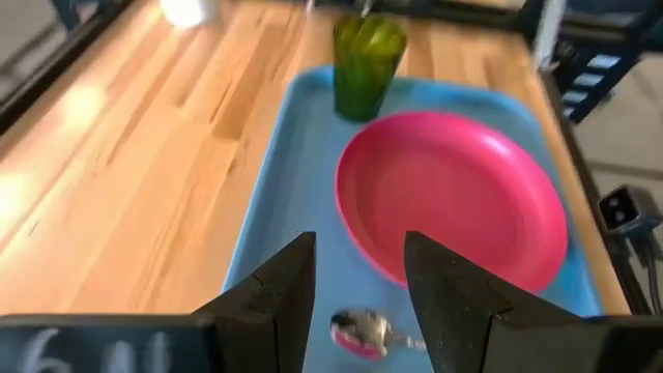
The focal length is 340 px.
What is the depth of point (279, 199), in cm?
38.1
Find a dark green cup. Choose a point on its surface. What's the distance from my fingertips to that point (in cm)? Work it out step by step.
Where the fingertips would meet: at (365, 248), depth ≈ 11.0 cm
Dark green cup: at (369, 37), depth ≈ 41.6 cm
Ahead = object depth - fingertip depth = 41.6 - 11.0 = 30.6 cm
Right of the fingertips ≈ 3.4 cm
Down from the fingertips ≈ -20.7 cm
Distance = √(ahead² + right² + down²) = √(30.6² + 3.4² + (-20.7)²) = 37.1 cm
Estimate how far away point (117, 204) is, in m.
0.362
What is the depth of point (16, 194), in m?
0.357
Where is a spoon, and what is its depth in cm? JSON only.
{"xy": [365, 335], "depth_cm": 29.4}
